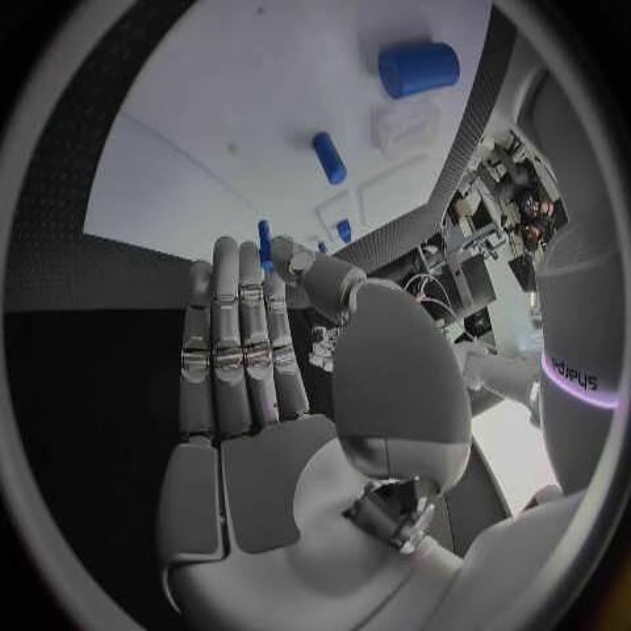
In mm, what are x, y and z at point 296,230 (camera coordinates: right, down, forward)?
(-22, -101, 253)

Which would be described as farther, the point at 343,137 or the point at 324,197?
the point at 324,197

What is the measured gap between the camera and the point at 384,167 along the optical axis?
0.19 meters

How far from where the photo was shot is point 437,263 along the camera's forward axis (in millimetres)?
1195

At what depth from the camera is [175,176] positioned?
0.10 metres

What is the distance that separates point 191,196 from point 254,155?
2.53 inches

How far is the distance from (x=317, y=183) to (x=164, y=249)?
186 mm

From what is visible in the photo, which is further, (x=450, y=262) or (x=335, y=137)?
(x=450, y=262)

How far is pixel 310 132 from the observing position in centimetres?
11.5

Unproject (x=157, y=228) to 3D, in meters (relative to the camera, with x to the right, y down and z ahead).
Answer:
(-0.155, -0.070, 0.130)

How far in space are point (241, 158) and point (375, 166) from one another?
0.16 m

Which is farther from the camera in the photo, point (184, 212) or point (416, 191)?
point (416, 191)

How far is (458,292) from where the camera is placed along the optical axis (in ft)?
3.76

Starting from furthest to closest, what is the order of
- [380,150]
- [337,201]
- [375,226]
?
1. [375,226]
2. [337,201]
3. [380,150]

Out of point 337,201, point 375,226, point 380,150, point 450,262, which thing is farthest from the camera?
point 450,262

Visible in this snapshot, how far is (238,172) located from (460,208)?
1.68 meters

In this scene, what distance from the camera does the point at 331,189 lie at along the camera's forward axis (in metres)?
0.20

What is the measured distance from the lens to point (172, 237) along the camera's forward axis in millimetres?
152

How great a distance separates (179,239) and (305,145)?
0.512 ft

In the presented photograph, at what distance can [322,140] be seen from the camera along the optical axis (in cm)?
11.5

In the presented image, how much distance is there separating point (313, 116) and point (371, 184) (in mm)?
138

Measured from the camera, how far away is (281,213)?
0.20 meters

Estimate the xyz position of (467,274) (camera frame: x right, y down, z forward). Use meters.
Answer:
(1.226, -0.257, 1.056)
